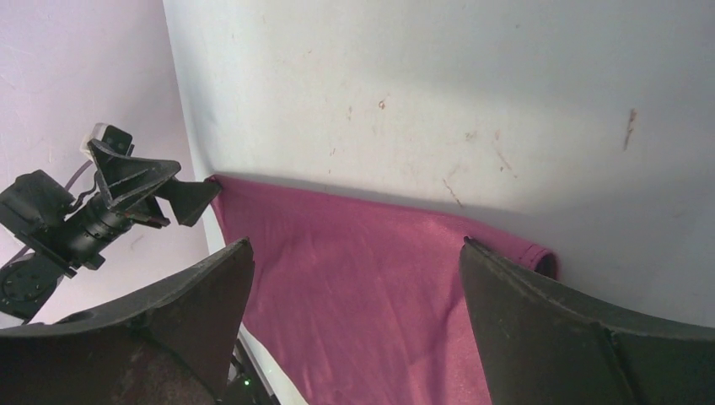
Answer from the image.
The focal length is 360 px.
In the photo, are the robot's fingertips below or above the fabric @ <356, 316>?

Above.

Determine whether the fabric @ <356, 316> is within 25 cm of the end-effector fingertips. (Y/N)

Y.

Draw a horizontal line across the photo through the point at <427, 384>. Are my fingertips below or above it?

Above.

